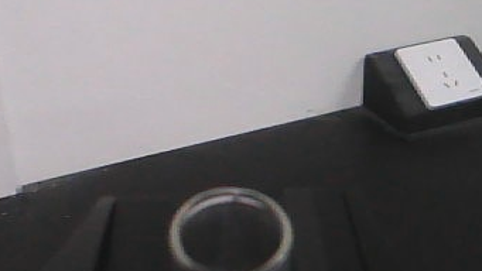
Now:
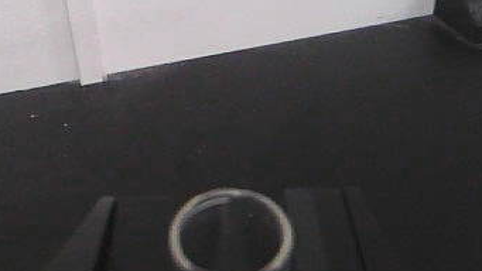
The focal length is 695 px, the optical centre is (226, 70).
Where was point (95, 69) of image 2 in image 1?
[8, 181]
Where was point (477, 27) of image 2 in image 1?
[406, 117]
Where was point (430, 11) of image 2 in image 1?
[359, 103]
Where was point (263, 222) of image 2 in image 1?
on the gripper
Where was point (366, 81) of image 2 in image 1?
[299, 178]
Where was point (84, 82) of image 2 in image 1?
out of view
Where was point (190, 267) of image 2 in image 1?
on the gripper
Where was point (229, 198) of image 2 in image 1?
on the gripper
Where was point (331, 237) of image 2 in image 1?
on the gripper
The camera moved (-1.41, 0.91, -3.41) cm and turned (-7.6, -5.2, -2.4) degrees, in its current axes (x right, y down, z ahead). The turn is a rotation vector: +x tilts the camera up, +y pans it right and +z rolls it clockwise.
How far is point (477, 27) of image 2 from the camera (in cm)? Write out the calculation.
In image 1: (406, 117)
Lens distortion: small
Without the rotation = (406, 117) rotated by (7.6, 5.2, 2.4) degrees = (475, 34)
Shift in y = 34 - 27 = 7 px, too small to triangulate
Estimated depth ~ 80.4 cm
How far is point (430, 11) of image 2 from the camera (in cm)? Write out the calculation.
In image 1: (359, 103)
Lens distortion: small
Without the rotation = (359, 103) rotated by (7.6, 5.2, 2.4) degrees = (427, 17)
Shift in y = 17 - 11 = 6 px, too small to triangulate
Estimated depth ~ 88.1 cm
